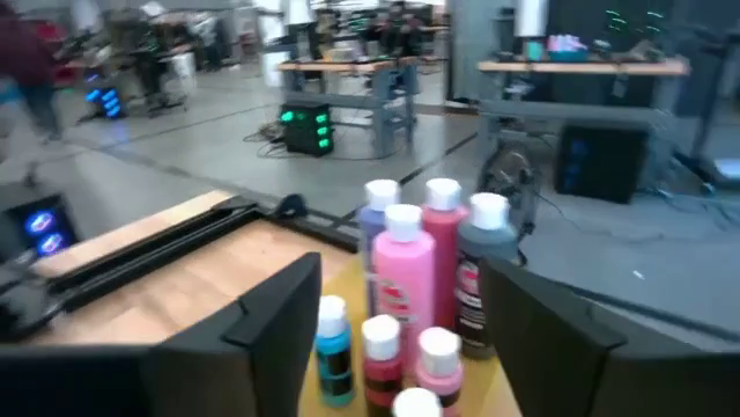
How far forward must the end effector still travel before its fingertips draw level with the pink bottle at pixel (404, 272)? About 170 millimeters, forward only.
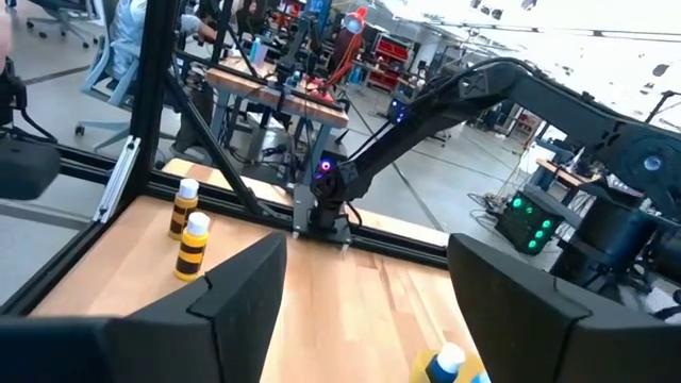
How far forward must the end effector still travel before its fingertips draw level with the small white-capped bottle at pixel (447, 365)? About 213 millimeters, forward only.
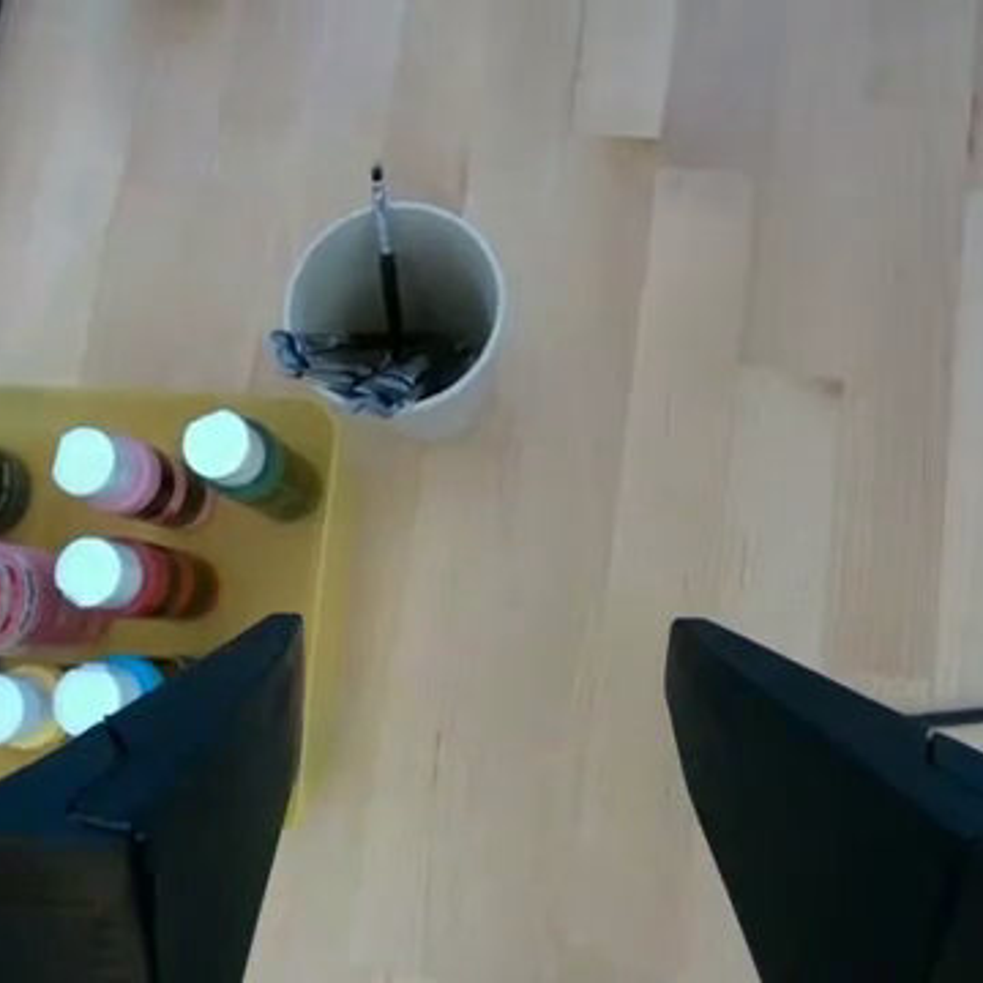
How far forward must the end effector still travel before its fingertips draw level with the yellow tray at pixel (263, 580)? About 296 millimeters, forward only.
